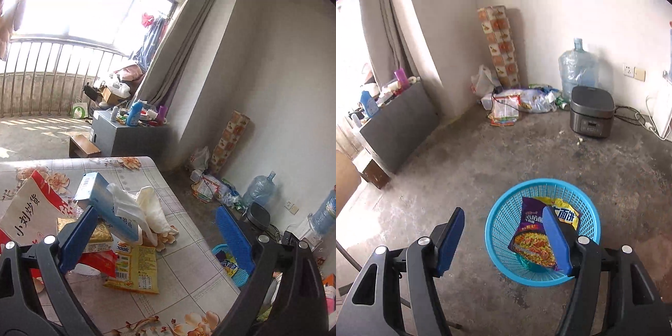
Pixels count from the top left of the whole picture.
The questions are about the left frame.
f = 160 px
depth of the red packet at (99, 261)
7.1 inches.
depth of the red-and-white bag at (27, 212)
6.3 inches.
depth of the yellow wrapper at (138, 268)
9.4 inches.
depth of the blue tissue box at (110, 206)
9.5 inches.
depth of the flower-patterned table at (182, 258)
12.1 inches.
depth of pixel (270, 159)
55.8 inches.
